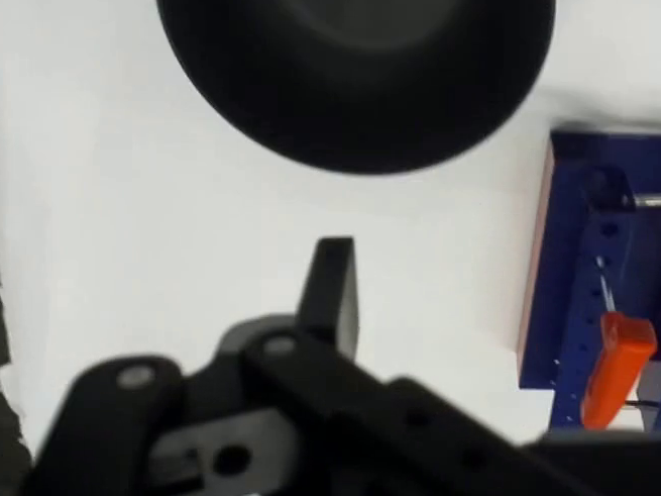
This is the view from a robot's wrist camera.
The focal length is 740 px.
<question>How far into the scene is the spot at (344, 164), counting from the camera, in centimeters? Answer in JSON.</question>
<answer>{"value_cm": 38.1}</answer>
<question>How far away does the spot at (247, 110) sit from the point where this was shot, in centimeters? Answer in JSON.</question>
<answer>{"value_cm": 37.8}</answer>
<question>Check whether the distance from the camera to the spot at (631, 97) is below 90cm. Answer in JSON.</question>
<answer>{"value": true}</answer>
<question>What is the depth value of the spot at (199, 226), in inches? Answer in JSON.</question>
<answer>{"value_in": 19.7}</answer>
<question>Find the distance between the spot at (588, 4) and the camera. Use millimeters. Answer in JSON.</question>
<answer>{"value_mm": 385}</answer>
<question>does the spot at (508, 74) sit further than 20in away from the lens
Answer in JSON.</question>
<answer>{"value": false}</answer>
